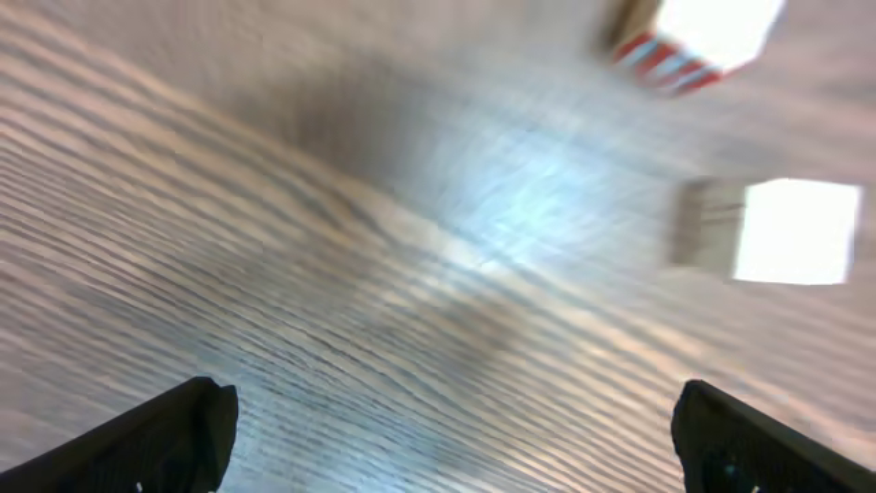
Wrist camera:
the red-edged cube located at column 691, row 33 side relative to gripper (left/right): right
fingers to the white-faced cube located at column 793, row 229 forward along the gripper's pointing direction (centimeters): 5.6
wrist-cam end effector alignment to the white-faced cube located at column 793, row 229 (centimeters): right: 11.2, then up: 1.7
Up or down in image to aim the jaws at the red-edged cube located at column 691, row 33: up
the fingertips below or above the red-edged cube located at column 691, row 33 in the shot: below
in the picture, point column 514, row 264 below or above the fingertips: above
